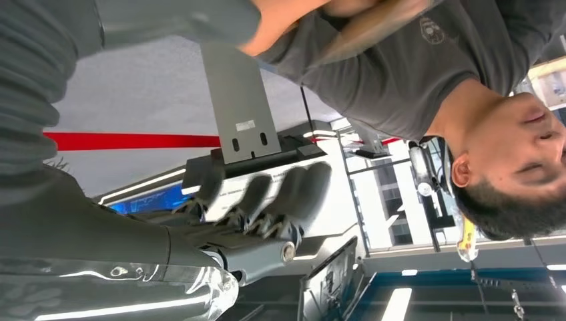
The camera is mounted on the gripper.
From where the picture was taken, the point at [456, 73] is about 42.1 cm away.
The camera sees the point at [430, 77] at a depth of 41.8 cm.
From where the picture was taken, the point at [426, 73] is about 41.8 cm away.
